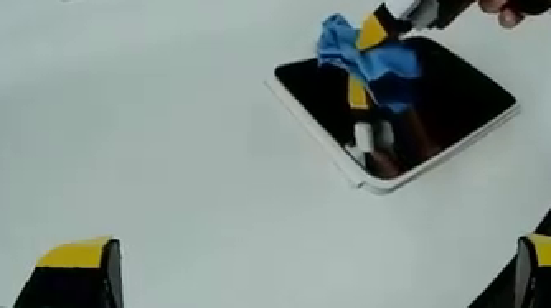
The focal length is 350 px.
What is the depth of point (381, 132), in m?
0.30
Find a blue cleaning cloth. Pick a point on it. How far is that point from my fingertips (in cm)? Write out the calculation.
Where the fingertips would meet: pixel (309, 243), depth ≈ 12.4 cm
Blue cleaning cloth: pixel (390, 60), depth ≈ 34.5 cm
Forward = object depth - fingertip depth = 34.5 - 12.4 = 22.1 cm
Right of the fingertips ≈ 7.7 cm
Down from the fingertips ≈ -9.9 cm
Straight-line distance = √(forward² + right² + down²) = √(22.1² + 7.7² + (-9.9)²) = 25.4 cm
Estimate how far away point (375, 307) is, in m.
0.18
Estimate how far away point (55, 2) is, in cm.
47.4
